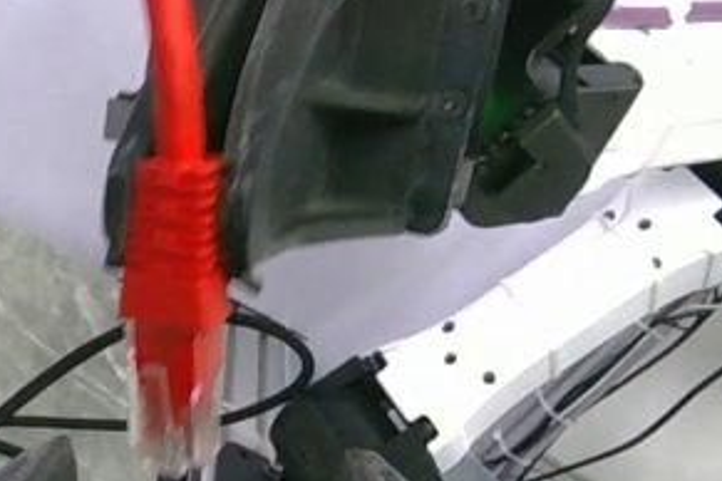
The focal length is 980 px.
**Question:** For the red plug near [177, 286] to be kept by the crop, which half of the frame should be trimmed off, right or left?
**Answer:** right

**Question:** Compared with the spot now at the image centre, does the red plug slip out of the picture earlier or later when the camera turns left?
**Answer:** later

